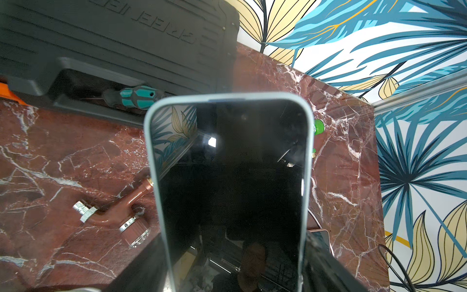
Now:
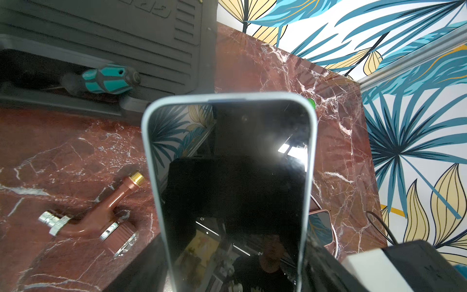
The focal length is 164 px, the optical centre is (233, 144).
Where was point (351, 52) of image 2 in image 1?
[366, 77]
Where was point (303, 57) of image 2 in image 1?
[316, 77]
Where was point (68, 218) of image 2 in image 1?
[95, 209]
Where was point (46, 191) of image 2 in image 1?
[80, 183]
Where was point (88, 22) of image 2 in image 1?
[129, 48]
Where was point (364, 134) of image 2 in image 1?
[374, 158]
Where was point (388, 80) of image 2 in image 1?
[403, 106]
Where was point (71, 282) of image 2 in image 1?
[92, 263]
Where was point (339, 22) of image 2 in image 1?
[355, 49]
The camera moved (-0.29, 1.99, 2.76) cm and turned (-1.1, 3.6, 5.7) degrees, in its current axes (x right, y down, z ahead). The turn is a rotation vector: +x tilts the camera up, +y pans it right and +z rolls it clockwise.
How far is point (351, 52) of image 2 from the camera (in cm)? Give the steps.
Same point in image 1: (366, 77)
Lens distortion: small, but non-square pixels can throw off triangulation
Estimated depth ≈ 52.1 cm
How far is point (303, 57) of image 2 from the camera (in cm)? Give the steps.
Same point in image 1: (316, 77)
Lens distortion: small, but non-square pixels can throw off triangulation
Estimated depth ≈ 53.0 cm
